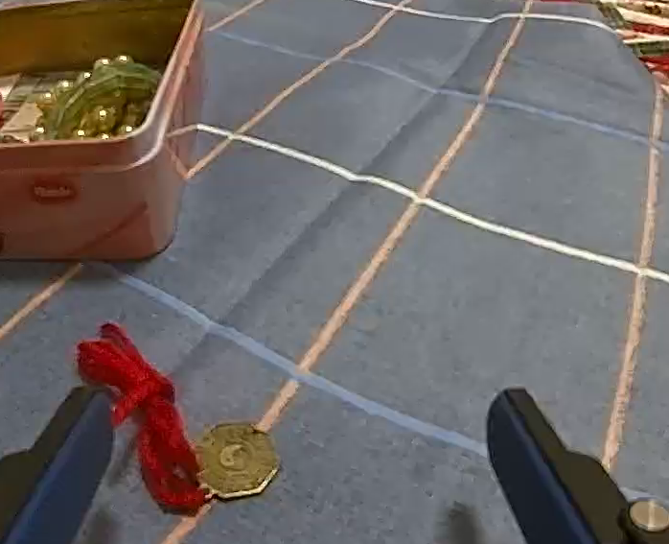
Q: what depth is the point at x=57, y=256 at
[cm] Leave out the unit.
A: 19
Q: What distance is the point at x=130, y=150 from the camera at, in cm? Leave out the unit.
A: 17
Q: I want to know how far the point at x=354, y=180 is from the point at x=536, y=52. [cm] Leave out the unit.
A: 15
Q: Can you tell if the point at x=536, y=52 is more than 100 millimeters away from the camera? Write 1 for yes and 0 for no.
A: 1
